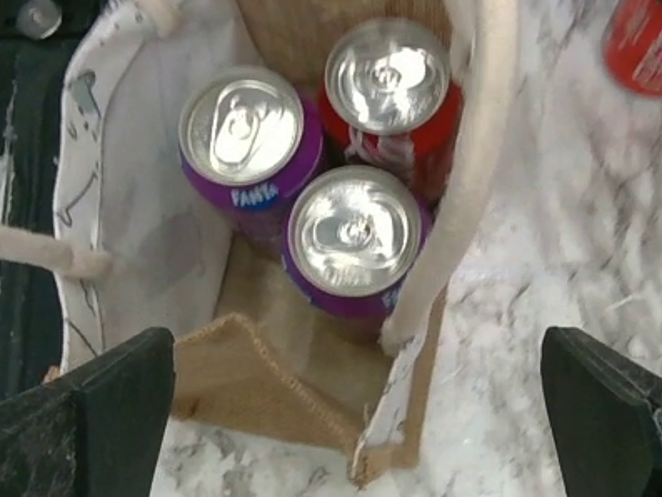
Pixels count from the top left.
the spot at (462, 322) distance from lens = 36.6 centimetres
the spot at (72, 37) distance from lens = 44.4 centimetres
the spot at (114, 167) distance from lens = 28.5 centimetres
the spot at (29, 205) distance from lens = 41.9 centimetres
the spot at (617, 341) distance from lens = 35.3 centimetres
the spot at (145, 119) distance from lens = 30.1 centimetres
